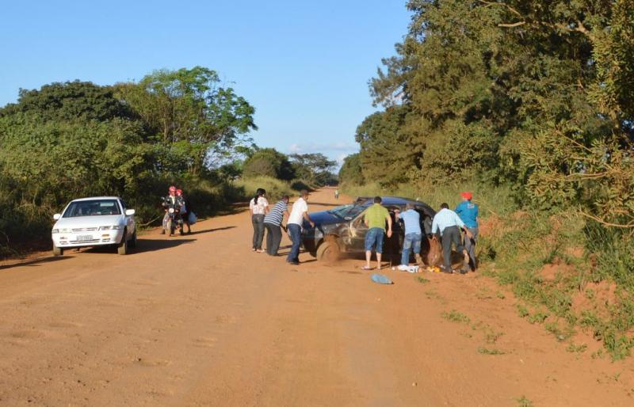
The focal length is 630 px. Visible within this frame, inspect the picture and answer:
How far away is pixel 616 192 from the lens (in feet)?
28.4

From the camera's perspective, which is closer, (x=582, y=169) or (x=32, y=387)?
(x=32, y=387)

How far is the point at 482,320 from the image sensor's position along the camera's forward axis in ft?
30.7

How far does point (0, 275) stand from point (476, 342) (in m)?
9.36

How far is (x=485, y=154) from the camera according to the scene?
26109 millimetres

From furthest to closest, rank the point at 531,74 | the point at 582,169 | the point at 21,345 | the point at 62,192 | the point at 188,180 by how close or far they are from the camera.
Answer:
1. the point at 188,180
2. the point at 62,192
3. the point at 531,74
4. the point at 582,169
5. the point at 21,345

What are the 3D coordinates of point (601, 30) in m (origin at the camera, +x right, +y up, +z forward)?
(4.52, 2.75, 9.95)

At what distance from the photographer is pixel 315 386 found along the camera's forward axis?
19.1 ft

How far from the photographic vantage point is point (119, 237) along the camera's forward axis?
1541 centimetres

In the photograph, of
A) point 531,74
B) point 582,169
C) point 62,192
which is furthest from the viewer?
point 62,192

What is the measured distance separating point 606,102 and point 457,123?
68.2 ft

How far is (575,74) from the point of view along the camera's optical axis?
14688 mm

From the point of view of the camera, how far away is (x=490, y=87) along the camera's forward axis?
2433 centimetres

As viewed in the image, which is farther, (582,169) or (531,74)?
(531,74)

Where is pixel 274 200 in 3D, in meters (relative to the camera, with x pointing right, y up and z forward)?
(-3.67, 0.24, 54.28)

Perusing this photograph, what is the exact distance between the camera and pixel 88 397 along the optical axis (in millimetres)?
5215

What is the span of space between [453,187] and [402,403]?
79.3ft

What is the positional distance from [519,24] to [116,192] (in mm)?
18305

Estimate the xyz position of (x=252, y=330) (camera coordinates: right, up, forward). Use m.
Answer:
(-0.81, -1.59, 7.84)

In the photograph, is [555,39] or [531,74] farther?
[531,74]

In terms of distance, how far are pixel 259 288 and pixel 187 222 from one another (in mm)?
11827

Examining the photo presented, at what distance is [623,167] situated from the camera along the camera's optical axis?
348 inches

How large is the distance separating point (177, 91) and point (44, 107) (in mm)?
10855
